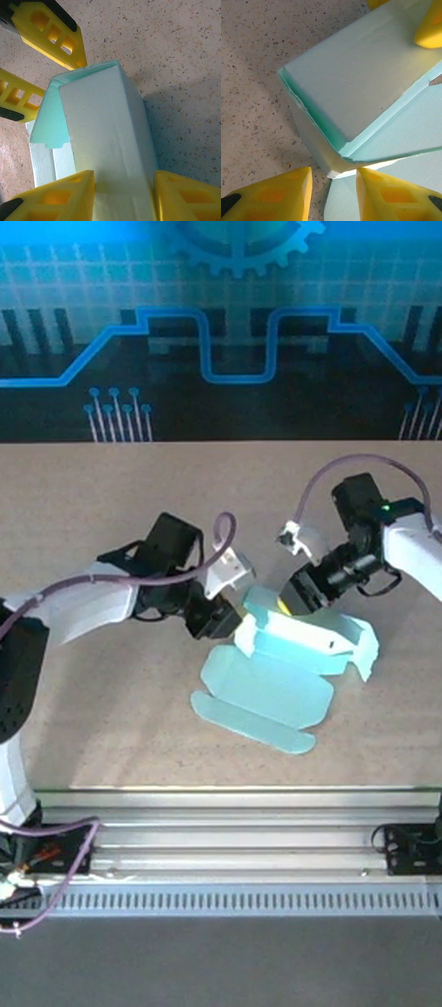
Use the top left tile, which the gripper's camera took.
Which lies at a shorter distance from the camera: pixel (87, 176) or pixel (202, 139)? Pixel (87, 176).
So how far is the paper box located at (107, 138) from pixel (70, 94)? 3.4 centimetres.
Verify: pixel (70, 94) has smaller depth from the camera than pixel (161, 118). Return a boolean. True
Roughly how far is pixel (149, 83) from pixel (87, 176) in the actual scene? 13.2 centimetres.
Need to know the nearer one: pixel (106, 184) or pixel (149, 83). Pixel (106, 184).
